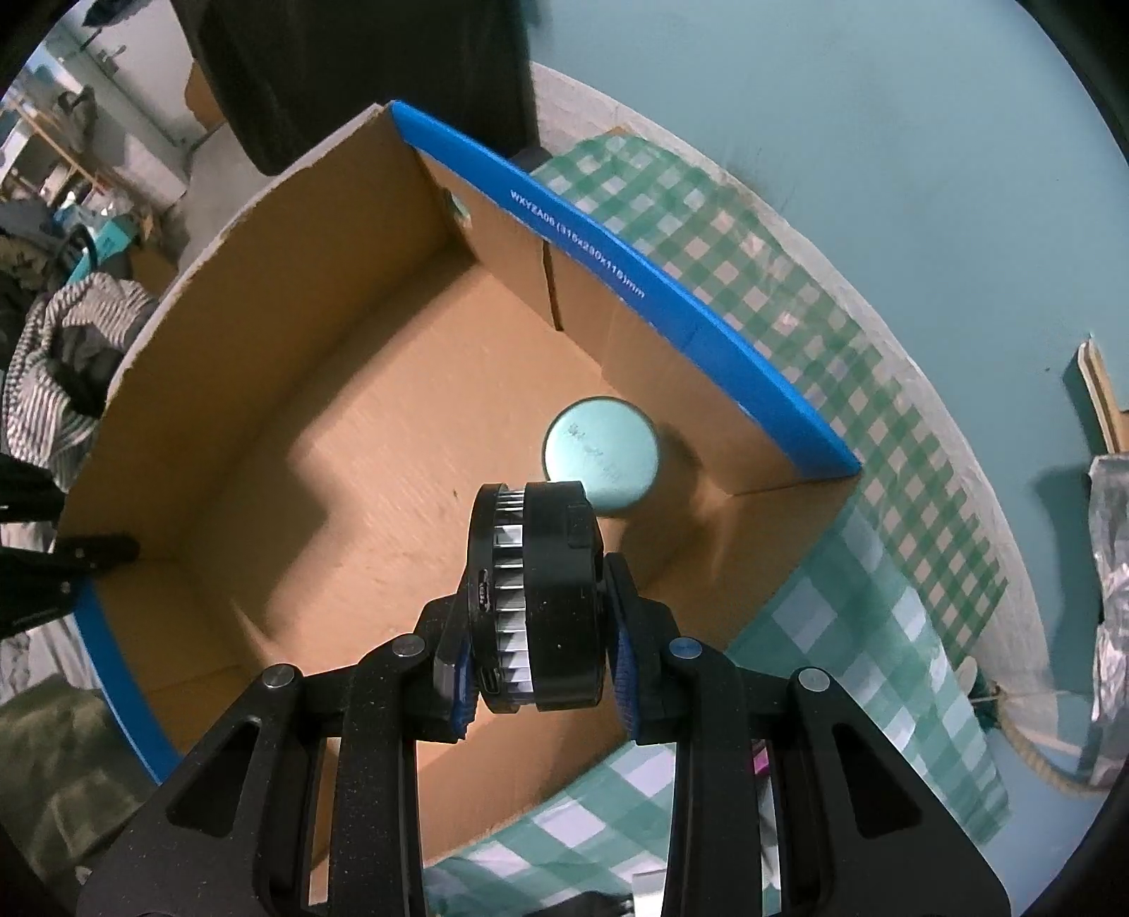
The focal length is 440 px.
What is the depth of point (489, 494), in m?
0.104
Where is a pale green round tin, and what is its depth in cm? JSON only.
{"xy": [600, 451], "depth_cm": 15.0}
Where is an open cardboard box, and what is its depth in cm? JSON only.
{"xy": [296, 239], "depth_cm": 15.6}
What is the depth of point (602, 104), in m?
0.622
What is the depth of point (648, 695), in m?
0.065
